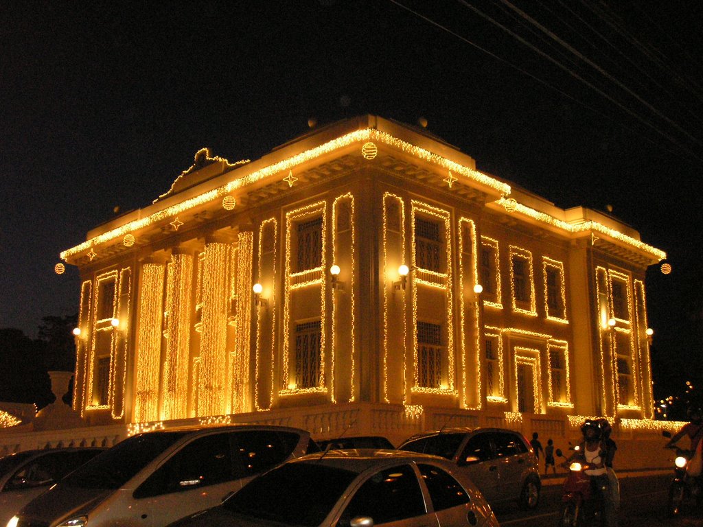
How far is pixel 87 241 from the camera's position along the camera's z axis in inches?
1412

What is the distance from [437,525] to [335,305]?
1710 centimetres

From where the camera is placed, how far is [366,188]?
24000 mm

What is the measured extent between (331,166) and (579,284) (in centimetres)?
1456

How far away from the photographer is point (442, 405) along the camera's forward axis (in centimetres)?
2445

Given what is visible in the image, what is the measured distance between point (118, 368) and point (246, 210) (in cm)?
1005

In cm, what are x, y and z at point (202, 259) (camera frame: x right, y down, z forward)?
(-576, -17, 3069)

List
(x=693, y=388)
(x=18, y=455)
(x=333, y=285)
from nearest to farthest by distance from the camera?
(x=18, y=455) → (x=333, y=285) → (x=693, y=388)

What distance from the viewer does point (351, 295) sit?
23812mm

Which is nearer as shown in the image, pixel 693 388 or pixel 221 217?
pixel 221 217

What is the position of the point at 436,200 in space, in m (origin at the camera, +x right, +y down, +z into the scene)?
(2.80, -2.06, 25.98)

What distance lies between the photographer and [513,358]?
30281 mm

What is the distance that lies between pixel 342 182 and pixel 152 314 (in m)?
11.9

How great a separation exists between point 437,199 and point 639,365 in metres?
15.8

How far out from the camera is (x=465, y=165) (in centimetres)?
2705

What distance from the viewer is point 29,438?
82.9 ft

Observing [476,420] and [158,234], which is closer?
[476,420]

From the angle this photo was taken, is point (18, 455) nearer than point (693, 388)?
Yes

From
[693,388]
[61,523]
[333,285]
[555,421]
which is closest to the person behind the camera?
[61,523]

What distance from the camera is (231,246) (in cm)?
2980

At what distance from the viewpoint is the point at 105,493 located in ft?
26.5

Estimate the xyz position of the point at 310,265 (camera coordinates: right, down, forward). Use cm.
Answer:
(-133, 6, 2570)

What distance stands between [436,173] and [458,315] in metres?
4.70
